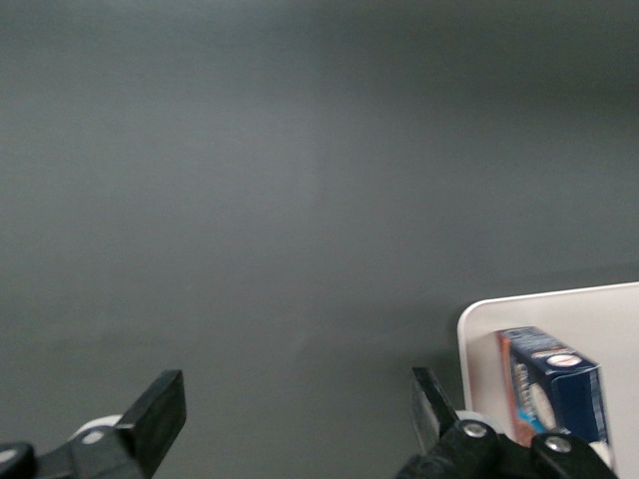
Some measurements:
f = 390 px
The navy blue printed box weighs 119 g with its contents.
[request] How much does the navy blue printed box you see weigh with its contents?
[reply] It weighs 119 g with its contents.
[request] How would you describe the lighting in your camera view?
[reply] Dim and uneven, darker at the top
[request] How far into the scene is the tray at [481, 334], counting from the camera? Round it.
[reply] ~18 in
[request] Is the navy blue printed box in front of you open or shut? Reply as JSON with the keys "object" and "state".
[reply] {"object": "navy blue printed box", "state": "shut"}
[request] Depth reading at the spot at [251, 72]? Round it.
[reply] ~18 in
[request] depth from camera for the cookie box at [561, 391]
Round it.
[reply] ~13 in
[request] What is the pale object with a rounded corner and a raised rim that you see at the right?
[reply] A white tray
